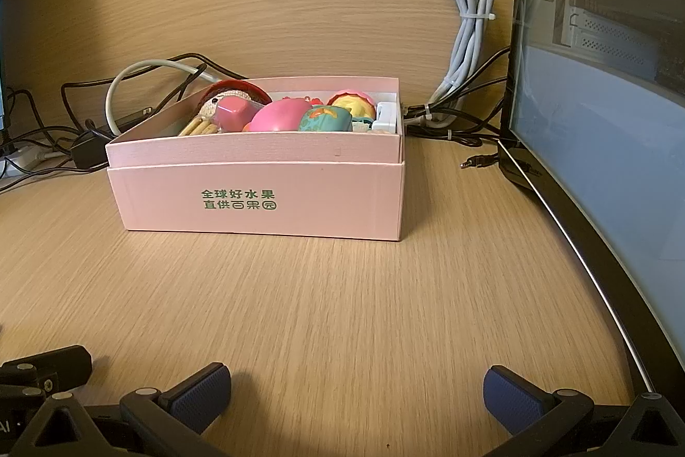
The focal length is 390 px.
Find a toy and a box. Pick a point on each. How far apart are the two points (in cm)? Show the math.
Toy: pixel (320, 119), depth ≈ 19.4 cm
Box: pixel (331, 184), depth ≈ 20.2 cm
Offset across the image ≈ 3.6 cm
Depth offset = 20.2 - 19.4 = 0.8 cm
Total distance = √(offset across the image² + depth offset²) = √(3.6² + 0.8²) = 3.7 cm
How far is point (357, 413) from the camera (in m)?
0.14
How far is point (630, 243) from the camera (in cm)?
15.0
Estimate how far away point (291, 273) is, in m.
0.20
